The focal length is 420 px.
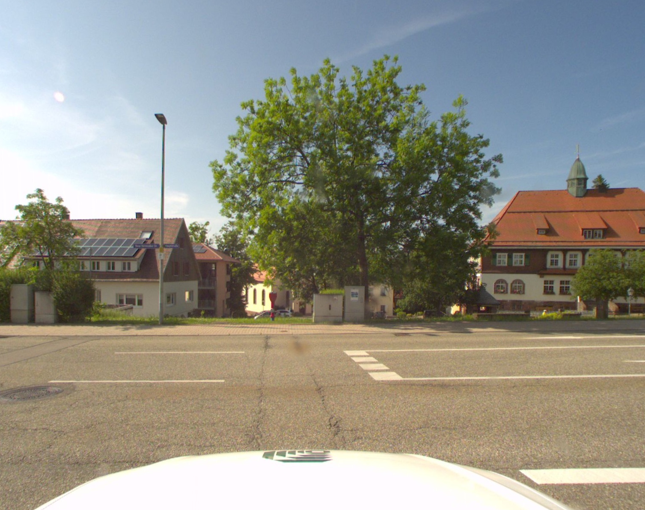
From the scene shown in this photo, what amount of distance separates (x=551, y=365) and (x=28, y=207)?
18551mm

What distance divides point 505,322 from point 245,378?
12.4 meters

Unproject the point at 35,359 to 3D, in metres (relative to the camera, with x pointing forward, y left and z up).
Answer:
(8.57, 6.41, -2.27)

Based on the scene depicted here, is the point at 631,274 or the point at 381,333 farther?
the point at 631,274

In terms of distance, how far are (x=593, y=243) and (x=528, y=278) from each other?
8.44 m

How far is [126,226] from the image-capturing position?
42548 mm

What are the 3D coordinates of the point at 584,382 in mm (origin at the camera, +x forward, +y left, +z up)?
(6976, -4231, -2071)

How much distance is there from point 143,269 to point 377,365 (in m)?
35.2

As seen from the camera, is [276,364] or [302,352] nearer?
[276,364]

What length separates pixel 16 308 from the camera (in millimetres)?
15045

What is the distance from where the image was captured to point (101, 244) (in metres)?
40.3

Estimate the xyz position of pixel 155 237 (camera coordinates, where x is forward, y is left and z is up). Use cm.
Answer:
(4142, 1722, 178)

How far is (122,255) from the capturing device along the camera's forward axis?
3823 cm

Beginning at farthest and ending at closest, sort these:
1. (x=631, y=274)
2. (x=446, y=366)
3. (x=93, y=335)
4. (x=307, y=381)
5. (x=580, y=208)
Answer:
(x=580, y=208) → (x=631, y=274) → (x=93, y=335) → (x=446, y=366) → (x=307, y=381)

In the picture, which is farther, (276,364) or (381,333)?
(381,333)

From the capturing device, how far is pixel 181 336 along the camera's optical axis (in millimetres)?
12462

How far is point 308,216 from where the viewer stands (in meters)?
16.4

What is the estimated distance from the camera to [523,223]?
60811mm

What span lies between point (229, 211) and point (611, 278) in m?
46.4

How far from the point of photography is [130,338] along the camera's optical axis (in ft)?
39.7

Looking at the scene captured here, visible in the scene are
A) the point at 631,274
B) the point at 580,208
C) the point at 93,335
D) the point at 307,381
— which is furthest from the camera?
the point at 580,208

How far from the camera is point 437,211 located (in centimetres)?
1669

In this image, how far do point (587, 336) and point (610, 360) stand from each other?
14.9 feet
